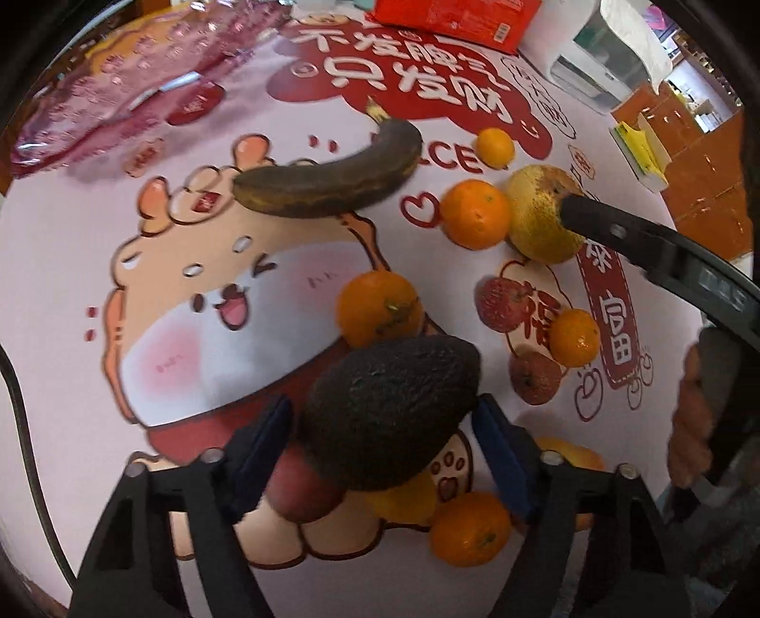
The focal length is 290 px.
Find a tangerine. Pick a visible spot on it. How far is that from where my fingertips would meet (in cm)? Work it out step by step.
Where the fingertips would meet: at (377, 398), depth ≈ 13.1 cm
Tangerine: at (380, 309), depth ≈ 12.6 cm
Forward = object depth - fingertip depth = 12.6 - 13.1 = -0.5 cm
Right of the fingertips ≈ 0.1 cm
Down from the fingertips ≈ -4.0 cm
Distance = √(forward² + right² + down²) = √((-0.5)² + 0.1² + (-4.0)²) = 4.0 cm
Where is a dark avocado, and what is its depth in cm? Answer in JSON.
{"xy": [392, 411], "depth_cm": 8.8}
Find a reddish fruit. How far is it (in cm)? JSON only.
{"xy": [304, 495], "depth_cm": 12.7}
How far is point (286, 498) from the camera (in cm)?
12.4
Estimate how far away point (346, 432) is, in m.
0.088
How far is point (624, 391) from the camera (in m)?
0.199
